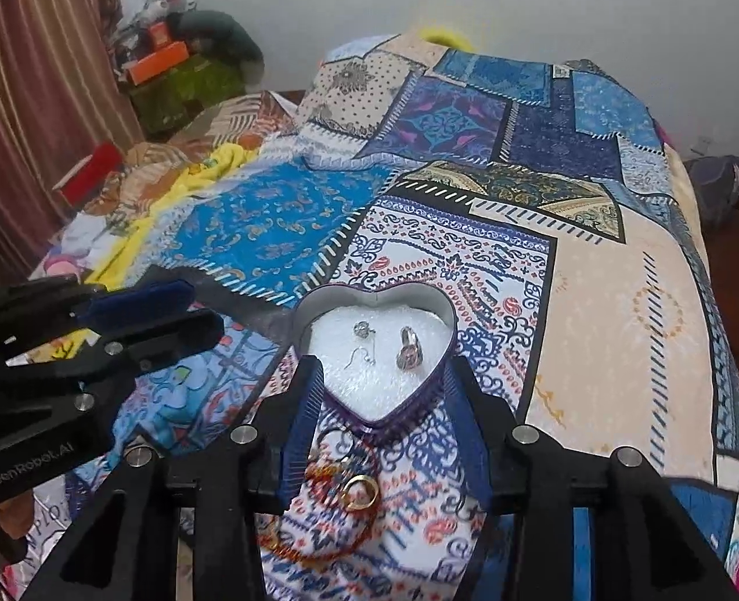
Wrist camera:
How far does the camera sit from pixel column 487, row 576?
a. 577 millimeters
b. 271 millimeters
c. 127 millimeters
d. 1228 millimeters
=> c
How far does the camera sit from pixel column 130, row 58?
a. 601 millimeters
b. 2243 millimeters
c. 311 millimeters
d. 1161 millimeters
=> d
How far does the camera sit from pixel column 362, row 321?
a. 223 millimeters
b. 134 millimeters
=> a
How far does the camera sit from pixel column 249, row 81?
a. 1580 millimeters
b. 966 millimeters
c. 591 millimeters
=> a
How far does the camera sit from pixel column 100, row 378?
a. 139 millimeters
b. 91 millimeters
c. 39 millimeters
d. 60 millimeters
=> b
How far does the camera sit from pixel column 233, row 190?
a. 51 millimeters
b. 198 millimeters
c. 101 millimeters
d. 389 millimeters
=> d
